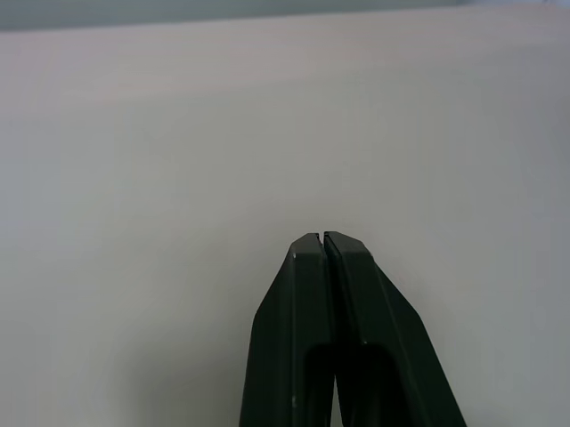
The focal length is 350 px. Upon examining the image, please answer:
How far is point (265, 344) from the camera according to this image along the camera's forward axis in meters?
0.060

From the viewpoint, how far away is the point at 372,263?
0.073 meters

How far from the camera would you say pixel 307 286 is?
0.068 meters

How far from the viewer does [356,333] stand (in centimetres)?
6.0

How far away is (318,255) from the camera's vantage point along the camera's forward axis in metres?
0.076

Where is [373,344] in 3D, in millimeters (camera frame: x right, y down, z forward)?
(15, 22, 58)

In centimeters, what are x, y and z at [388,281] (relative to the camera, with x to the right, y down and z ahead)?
(2.1, 1.4, 7.1)

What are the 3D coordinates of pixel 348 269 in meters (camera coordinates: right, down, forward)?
(0.013, 0.011, 0.071)

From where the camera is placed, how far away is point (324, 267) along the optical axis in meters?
0.074

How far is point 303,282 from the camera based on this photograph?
2.71 inches

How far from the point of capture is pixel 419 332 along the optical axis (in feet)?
0.205

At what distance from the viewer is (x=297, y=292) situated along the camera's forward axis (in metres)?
0.067
